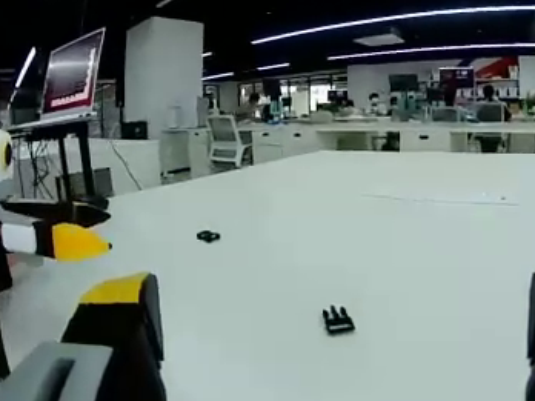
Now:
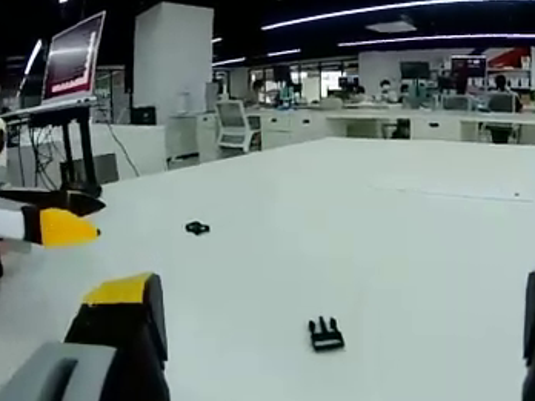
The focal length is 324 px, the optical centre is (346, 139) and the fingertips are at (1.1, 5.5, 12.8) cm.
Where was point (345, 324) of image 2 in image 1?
[353, 315]
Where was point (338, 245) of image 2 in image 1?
[341, 247]
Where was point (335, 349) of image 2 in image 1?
[347, 333]
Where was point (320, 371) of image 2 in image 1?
[322, 370]
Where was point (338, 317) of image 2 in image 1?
[347, 308]
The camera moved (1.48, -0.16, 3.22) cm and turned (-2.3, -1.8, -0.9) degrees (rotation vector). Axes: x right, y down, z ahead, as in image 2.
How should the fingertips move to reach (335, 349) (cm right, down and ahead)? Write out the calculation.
Match in image 1: (347, 333)
Lens distortion: too large to triangulate
Estimated depth ≈ 17.6 cm
Right of the camera ≈ -0.7 cm
Down from the camera ≈ 13.5 cm
Offset = (right, down, depth) − fingertips = (-0.7, 13.5, 17.6) − (1.1, 5.5, 12.8) = (-1.8, 8.0, 4.8) cm
Between the fingers? no
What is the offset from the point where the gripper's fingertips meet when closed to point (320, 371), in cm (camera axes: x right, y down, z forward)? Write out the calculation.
Match in image 1: (322, 370)
Lens distortion: too large to triangulate
Estimated depth ≈ 15.5 cm
Right of the camera ≈ -1.5 cm
Down from the camera ≈ 13.7 cm
Offset = (right, down, depth) − fingertips = (-1.5, 13.7, 15.5) − (1.1, 5.5, 12.8) = (-2.6, 8.2, 2.7) cm
Between the fingers? no
